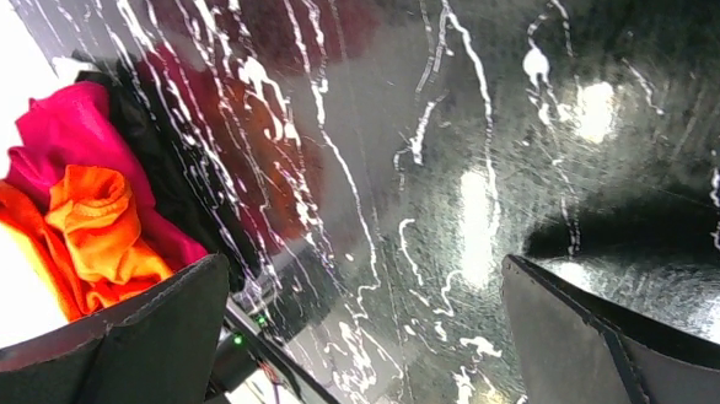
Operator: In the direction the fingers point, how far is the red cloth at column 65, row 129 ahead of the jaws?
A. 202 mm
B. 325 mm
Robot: A
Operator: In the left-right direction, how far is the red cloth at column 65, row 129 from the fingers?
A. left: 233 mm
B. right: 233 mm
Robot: A
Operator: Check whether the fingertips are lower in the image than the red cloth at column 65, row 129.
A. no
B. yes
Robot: B
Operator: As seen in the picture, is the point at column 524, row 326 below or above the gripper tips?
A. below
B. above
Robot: A
